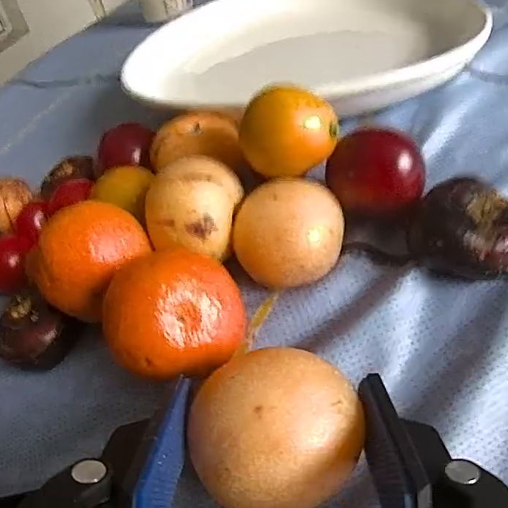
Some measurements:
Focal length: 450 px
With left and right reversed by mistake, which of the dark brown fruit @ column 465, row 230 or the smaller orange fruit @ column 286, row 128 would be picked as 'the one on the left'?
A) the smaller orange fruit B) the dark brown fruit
B

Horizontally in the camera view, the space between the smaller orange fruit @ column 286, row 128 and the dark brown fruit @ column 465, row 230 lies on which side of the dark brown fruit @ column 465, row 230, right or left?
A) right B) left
B

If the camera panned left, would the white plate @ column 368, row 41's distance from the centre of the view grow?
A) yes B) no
A

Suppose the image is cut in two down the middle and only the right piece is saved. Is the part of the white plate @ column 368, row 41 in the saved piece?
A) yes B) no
A

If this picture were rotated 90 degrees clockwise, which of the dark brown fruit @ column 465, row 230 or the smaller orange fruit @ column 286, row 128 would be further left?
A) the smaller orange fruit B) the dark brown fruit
B

